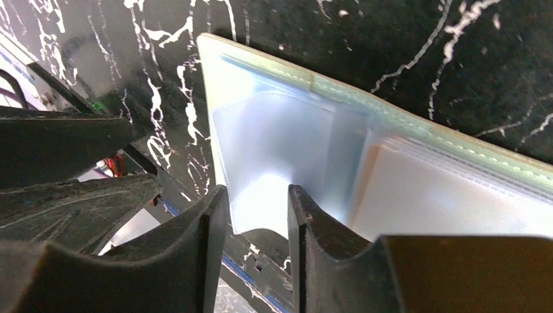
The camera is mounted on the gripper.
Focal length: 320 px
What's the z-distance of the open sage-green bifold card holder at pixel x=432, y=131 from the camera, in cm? 10.1
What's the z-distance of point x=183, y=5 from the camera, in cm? 14.2
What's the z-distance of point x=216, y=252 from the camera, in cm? 12.5
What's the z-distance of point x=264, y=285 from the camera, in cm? 27.9
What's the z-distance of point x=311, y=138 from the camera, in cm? 13.3
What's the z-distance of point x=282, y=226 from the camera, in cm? 18.7
